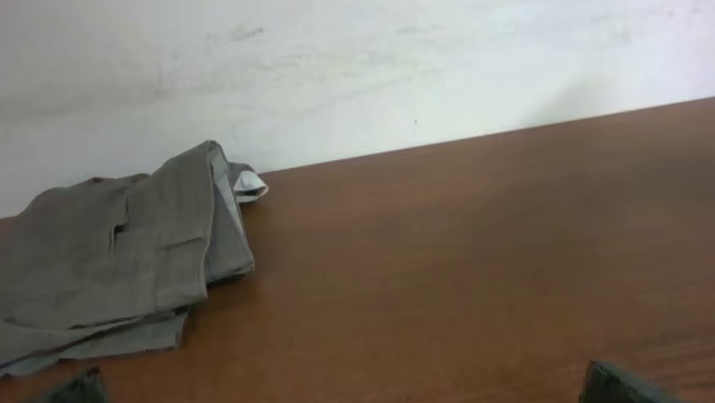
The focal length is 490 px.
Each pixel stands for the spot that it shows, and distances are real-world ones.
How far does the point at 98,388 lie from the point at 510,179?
0.490 meters

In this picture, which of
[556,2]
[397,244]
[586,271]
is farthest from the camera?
[556,2]

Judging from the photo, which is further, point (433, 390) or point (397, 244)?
point (397, 244)

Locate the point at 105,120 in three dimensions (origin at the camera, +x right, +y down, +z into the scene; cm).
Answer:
(-29.8, -9.6, 57.1)

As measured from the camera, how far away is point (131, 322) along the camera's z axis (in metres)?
0.353

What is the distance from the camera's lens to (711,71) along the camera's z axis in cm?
64.2

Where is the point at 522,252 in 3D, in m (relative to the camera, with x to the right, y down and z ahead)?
(0.139, 0.043, 0.412)

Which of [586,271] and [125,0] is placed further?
[125,0]

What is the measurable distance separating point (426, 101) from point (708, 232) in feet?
1.076

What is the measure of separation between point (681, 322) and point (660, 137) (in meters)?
0.325

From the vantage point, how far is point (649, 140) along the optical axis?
56.9 cm

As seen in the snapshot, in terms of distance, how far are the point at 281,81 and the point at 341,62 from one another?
74mm

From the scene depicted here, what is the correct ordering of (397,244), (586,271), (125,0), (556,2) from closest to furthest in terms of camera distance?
(586,271) → (397,244) → (125,0) → (556,2)

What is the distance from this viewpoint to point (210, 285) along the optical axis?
1.391 feet

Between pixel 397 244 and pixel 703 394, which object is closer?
pixel 703 394

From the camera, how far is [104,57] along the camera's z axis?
0.540 meters

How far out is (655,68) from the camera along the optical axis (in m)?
0.630

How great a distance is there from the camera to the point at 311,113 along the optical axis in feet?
1.966

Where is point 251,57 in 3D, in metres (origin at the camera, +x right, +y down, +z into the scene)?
(-0.123, -0.165, 0.561)

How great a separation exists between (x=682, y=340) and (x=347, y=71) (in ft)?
1.402

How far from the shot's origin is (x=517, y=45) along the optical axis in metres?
0.594

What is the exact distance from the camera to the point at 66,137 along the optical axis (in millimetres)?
573

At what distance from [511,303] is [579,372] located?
7.3cm
